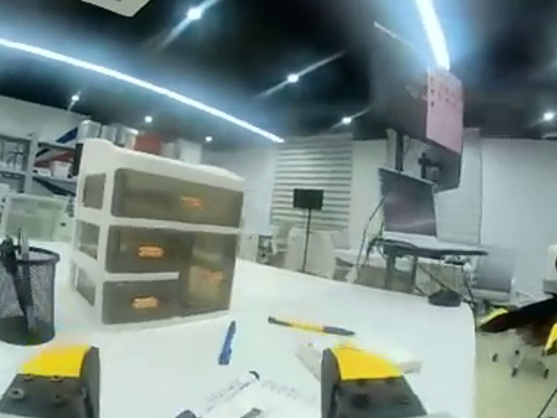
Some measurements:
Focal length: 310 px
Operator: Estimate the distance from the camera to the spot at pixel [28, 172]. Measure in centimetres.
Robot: 353.6 cm.
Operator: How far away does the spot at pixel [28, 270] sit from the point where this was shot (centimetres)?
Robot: 22.6 cm.
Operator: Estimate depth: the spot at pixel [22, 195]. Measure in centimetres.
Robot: 145.2 cm.
